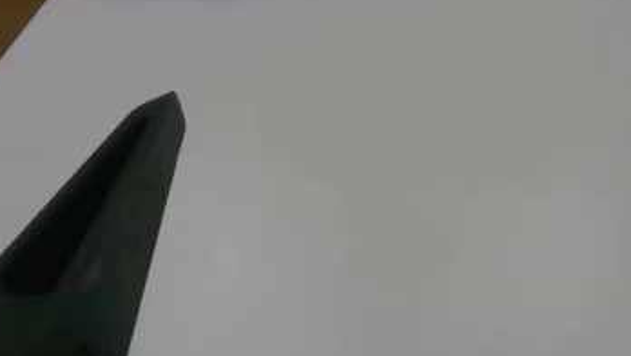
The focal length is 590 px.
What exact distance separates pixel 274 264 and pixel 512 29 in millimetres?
238

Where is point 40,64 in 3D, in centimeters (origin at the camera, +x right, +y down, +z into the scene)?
(-17.8, -7.4, 39.2)

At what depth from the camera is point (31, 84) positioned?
37.9 cm

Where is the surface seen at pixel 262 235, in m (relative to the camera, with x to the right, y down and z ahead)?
(-0.025, 0.027, 0.286)

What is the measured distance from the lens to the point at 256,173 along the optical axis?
31.4cm

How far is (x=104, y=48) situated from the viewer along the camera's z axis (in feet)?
1.32

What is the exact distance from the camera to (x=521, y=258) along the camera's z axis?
26.6 cm

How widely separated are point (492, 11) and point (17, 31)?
172.8 cm

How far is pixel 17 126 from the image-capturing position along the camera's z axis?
1.156 feet

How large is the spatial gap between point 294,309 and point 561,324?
0.372 ft

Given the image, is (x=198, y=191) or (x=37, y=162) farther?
(x=37, y=162)

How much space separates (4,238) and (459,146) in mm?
234

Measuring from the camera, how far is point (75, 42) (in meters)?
0.41

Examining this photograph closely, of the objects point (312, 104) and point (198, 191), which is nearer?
point (198, 191)

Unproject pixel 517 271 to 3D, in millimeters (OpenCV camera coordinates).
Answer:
(92, 42, 262)

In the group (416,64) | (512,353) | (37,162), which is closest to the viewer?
(512,353)

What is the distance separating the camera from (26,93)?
1.225ft

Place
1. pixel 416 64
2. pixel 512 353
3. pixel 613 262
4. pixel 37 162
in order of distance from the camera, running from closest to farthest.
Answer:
pixel 512 353, pixel 613 262, pixel 37 162, pixel 416 64

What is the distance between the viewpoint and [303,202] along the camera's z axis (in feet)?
0.98

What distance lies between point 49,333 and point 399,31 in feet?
1.14

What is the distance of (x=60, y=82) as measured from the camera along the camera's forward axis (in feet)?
1.24

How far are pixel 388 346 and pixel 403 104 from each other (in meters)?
0.15

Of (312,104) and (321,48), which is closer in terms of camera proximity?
(312,104)
